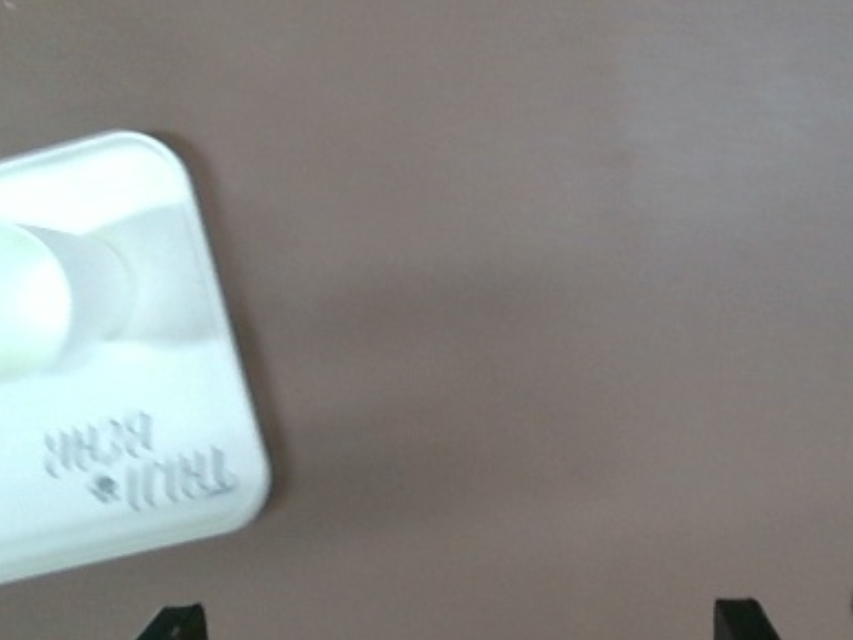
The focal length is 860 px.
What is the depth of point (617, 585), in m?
0.472
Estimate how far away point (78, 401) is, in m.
0.470
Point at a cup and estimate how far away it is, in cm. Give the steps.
Location: (16, 300)
Opposite edges: (19, 377), (29, 227)
Span in pixels = sqrt((29 - 19)^2 + (377 - 227)^2) = 150 px
Actual span: about 7.4 cm
Distance = focal length * actual span / span in pixels = 860 * 7.4 / 150 = 42.4 cm
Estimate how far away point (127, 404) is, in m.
0.469
